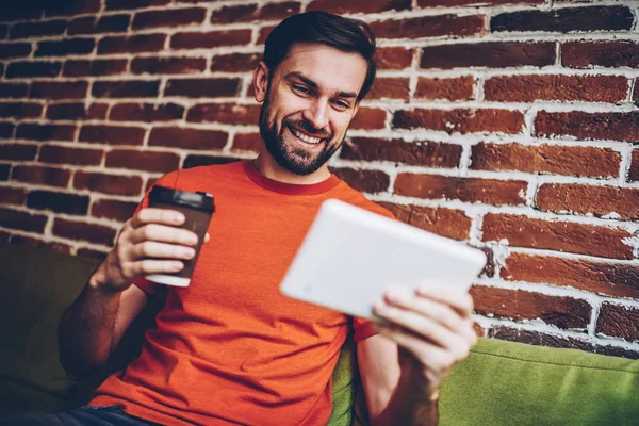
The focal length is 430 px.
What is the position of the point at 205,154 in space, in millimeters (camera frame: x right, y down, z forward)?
(-378, -192, 1433)

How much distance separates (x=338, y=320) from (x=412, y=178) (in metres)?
0.44

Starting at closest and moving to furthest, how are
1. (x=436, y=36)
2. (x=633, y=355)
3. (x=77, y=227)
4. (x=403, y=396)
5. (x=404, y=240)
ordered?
(x=404, y=240)
(x=403, y=396)
(x=633, y=355)
(x=436, y=36)
(x=77, y=227)

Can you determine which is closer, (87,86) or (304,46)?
(304,46)

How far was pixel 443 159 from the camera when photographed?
1.16m

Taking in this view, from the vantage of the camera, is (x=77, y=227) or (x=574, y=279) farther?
(x=77, y=227)

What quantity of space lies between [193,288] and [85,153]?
0.95 metres

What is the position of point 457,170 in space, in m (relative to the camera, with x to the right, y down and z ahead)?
(0.36, -0.11, 1.14)

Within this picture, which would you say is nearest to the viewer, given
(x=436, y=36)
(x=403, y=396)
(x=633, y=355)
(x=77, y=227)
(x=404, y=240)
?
(x=404, y=240)

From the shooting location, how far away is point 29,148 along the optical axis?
1.72 metres

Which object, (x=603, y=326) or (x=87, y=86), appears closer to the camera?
(x=603, y=326)

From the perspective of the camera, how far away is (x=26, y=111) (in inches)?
69.6

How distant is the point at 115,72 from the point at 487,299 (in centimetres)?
150

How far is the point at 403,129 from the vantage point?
121 cm

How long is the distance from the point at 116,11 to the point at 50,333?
1203mm

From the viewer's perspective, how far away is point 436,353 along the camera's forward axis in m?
0.59

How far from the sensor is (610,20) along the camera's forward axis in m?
1.05

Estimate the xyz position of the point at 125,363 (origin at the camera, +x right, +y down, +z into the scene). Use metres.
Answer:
(-0.51, 0.40, 1.15)

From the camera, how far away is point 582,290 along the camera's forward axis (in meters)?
1.00

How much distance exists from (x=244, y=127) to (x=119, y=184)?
1.69ft

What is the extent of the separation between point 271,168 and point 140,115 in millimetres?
681

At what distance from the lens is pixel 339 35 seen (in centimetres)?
110

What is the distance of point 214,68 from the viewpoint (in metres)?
1.47
